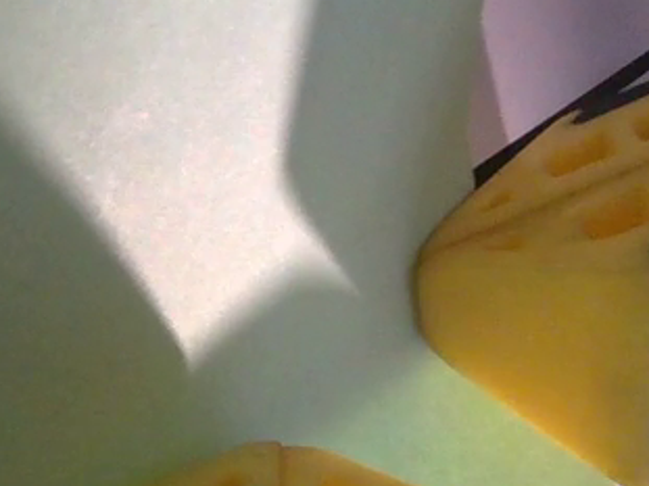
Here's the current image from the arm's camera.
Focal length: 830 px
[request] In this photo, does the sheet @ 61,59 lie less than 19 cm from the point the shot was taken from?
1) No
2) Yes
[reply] 2)
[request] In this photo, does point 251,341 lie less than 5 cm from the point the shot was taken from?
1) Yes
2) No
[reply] 2)
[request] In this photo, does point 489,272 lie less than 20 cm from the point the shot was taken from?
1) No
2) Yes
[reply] 2)
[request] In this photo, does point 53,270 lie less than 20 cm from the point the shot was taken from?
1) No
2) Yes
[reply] 2)
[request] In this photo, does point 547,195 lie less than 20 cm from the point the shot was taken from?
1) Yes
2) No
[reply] 1)
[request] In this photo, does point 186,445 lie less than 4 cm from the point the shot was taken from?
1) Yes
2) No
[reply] 2)
